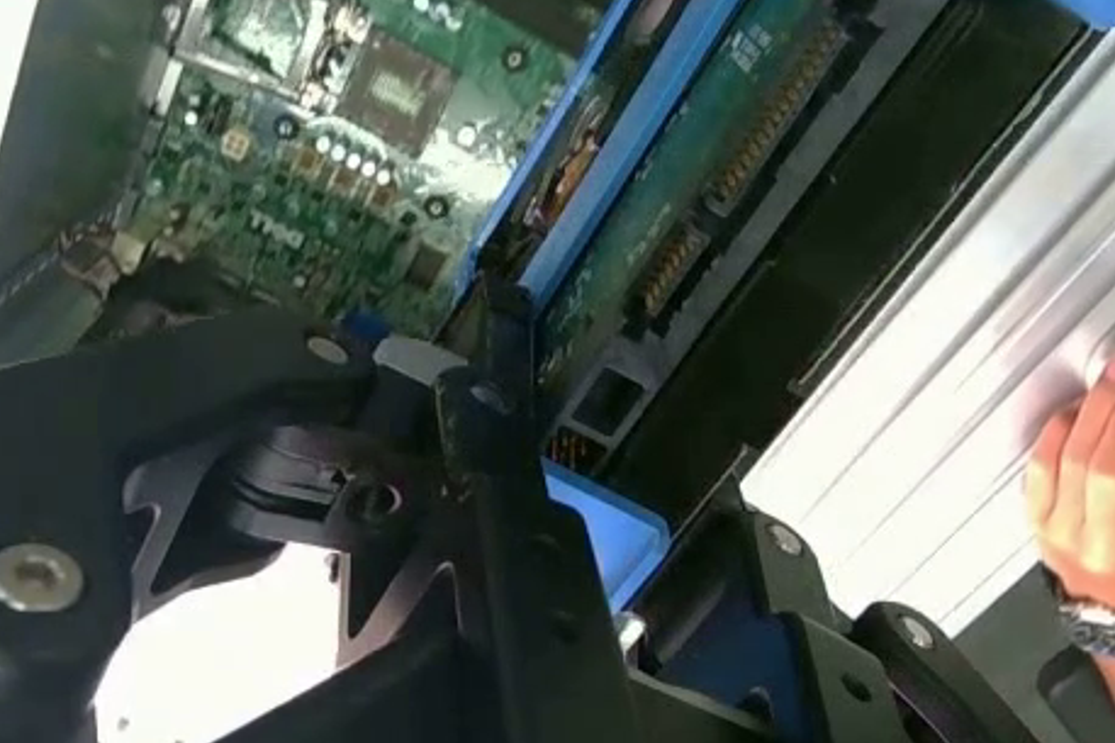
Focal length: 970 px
- Not the length, the width: how wide is the small square chip at x=398, y=88? Answer in meters.
- approximately 0.042 m
